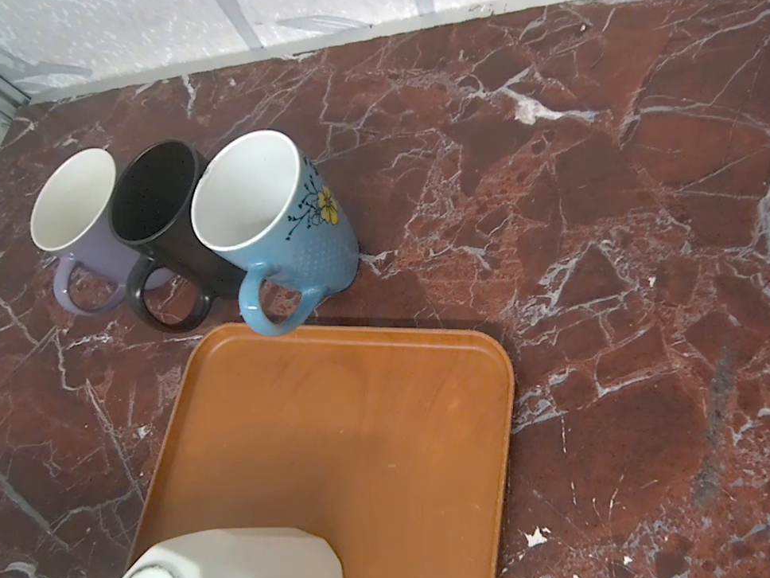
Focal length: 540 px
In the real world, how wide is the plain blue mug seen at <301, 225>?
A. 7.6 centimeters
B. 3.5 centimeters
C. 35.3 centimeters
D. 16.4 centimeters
A. 7.6 centimeters
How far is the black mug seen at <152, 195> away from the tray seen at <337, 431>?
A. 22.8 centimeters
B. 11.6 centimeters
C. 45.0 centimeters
A. 22.8 centimeters
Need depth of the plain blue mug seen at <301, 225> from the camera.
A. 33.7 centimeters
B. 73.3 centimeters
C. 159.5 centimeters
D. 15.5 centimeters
A. 33.7 centimeters
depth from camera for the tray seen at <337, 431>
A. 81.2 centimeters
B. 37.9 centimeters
B. 37.9 centimeters
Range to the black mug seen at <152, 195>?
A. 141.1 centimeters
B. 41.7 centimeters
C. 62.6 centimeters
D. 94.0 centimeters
B. 41.7 centimeters
